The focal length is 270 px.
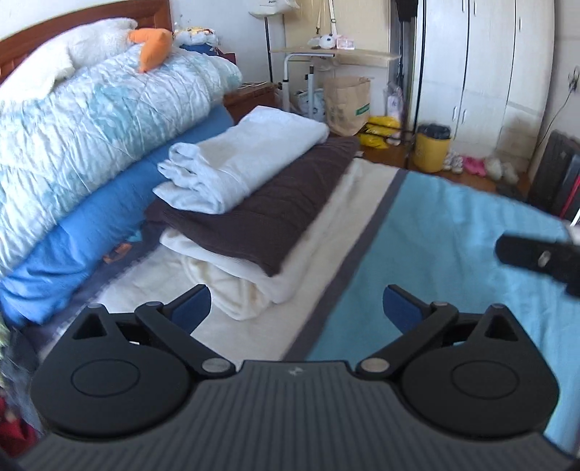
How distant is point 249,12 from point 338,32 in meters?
0.644

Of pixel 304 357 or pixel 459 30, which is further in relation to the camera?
pixel 459 30

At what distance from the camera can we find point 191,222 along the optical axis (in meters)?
0.371

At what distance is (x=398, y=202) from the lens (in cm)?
58.1

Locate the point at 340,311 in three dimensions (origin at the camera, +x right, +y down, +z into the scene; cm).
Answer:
(6.7, 12.1, 37.4)

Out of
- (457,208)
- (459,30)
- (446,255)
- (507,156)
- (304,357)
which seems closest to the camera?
(304,357)

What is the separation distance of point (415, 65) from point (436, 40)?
0.243 m

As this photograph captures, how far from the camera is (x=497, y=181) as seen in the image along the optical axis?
4.696 ft

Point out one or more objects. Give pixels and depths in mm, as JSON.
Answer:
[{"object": "rolled blue-white quilt", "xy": [90, 120], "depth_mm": 335}, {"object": "white garment", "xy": [246, 159], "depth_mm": 379}, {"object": "orange-beaked plush", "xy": [153, 47], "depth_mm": 384}]

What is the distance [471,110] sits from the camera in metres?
1.429

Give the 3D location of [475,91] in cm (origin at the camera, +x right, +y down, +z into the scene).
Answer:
(121.5, -92.1, 133.7)

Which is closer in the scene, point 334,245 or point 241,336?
point 241,336

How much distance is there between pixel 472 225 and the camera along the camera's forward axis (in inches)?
19.50

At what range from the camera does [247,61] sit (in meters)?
1.476

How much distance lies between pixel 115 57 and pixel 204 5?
3.096 feet

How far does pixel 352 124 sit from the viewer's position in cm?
151.1

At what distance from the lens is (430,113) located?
5.131 ft

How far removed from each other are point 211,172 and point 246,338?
0.229 metres
